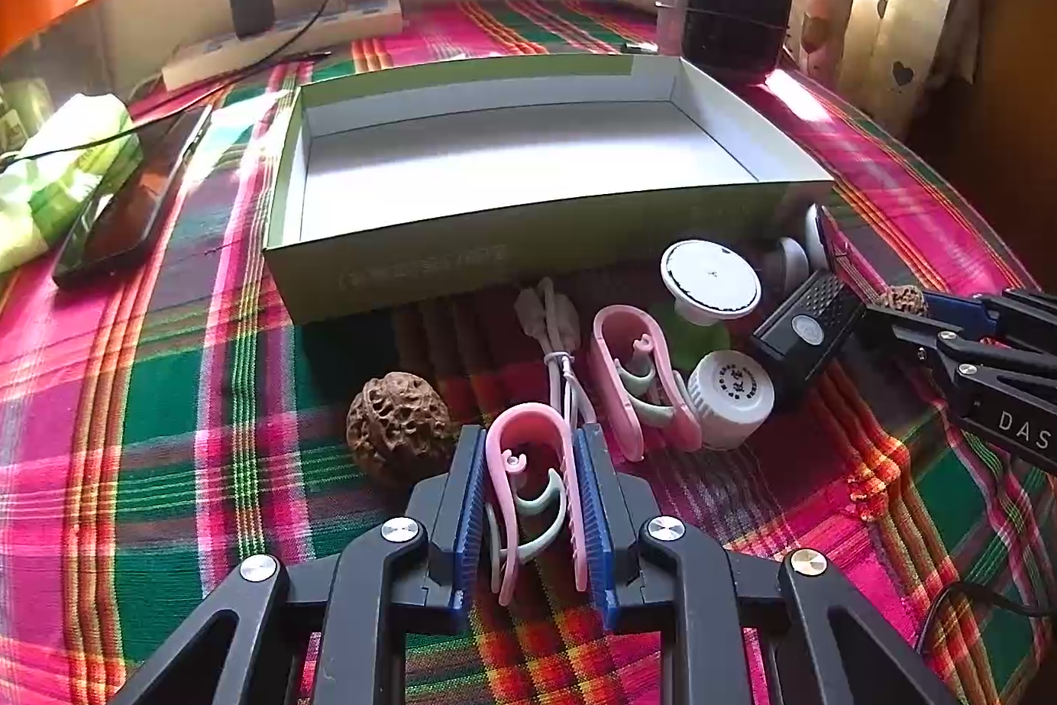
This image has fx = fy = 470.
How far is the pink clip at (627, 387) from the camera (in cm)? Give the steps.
Actual span ≈ 2.2 cm
Endpoints: (601, 398), (673, 369)
Apparent span = sqrt((673 - 601)^2 + (398 - 369)^2) = 78 px
Depth = focal length * actual span / apparent span = 470 * 2.2 / 78 = 13.3 cm
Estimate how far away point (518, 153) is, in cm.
23.3
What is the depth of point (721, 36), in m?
0.310
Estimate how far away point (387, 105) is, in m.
0.239
